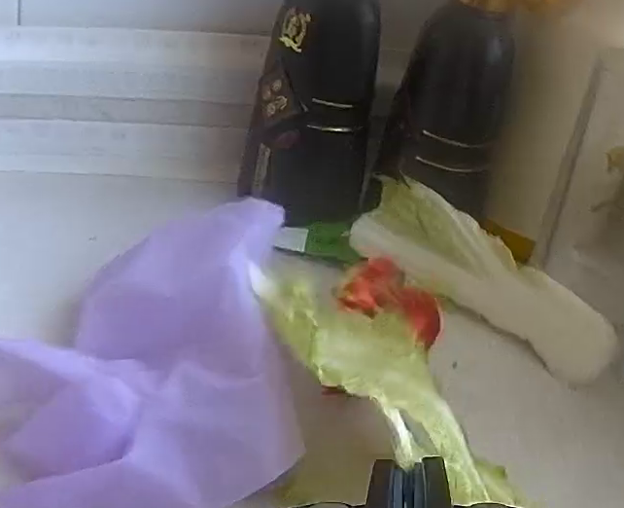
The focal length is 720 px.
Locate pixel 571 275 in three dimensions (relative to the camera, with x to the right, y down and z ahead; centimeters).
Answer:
(10.3, 0.8, 27.4)

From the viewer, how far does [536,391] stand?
243mm

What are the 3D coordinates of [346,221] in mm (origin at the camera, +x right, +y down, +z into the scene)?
(14, -14, 302)

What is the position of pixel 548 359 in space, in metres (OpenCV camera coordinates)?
(0.086, 0.039, 0.252)

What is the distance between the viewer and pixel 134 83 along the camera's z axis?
322mm

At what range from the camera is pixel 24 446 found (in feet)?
0.616

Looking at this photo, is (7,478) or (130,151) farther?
(130,151)

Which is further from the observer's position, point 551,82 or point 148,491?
point 551,82

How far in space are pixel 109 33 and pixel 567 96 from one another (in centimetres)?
20.4

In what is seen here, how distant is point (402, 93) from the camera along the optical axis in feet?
0.923

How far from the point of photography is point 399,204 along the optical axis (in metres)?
0.276

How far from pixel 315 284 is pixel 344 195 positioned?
1.67 inches

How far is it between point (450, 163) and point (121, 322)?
0.138 metres

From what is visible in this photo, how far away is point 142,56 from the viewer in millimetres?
317

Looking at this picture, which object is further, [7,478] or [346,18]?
[346,18]

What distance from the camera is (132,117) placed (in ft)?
1.084

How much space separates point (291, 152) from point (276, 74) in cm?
3.2

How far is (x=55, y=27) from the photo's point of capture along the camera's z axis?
1.020 feet

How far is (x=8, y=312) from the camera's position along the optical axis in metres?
0.241

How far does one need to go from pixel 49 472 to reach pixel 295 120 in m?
0.165

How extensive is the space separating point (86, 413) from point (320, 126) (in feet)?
0.496
